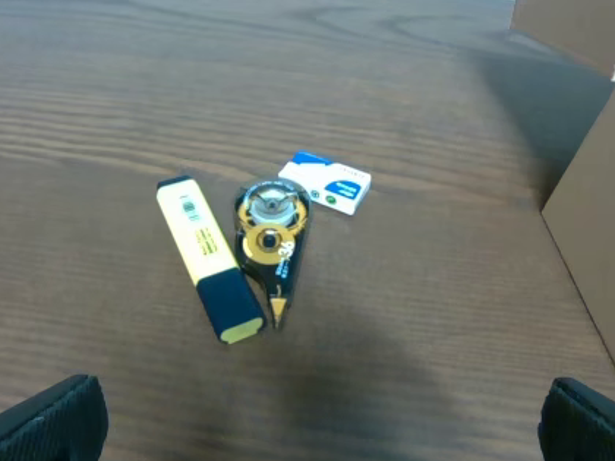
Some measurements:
<question>How far does the arm still need to advance before the fingertips are even with the yellow highlighter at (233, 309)? A rough figure will do.</question>
<answer>0.12m forward.</answer>
<question>What's the left-right separation from the fingertips to the yellow highlighter? A rough figure will do.</question>
<answer>Probably 0.04m left.</answer>
